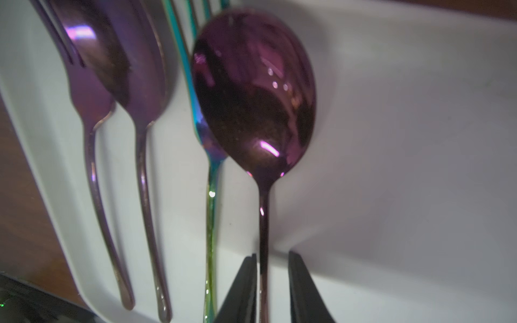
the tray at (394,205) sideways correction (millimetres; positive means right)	+50
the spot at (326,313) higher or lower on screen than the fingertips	lower
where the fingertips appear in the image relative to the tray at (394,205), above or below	below
